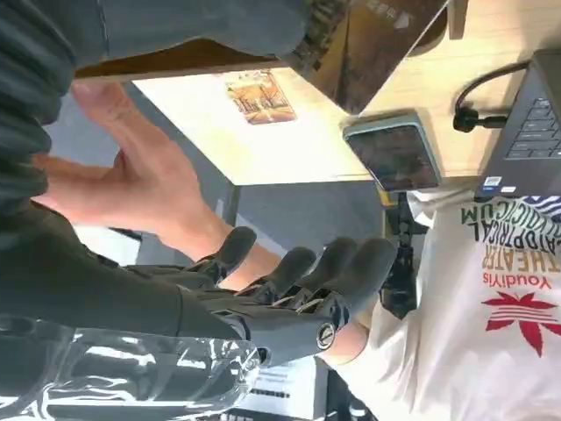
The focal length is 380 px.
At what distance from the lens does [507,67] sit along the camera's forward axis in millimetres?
301

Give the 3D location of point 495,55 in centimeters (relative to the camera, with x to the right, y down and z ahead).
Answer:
(17.2, -12.4, 29.2)

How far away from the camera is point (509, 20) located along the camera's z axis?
0.854 ft

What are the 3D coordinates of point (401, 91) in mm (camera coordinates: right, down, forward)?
(113, -111, 348)

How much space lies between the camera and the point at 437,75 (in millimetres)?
322

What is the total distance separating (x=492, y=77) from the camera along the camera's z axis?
310mm

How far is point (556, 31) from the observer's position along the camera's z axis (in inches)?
10.30

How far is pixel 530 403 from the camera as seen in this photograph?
51.5 cm

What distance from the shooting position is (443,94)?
34.3 centimetres

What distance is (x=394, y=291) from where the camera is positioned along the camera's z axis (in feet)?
5.738

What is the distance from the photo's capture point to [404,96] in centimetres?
35.4
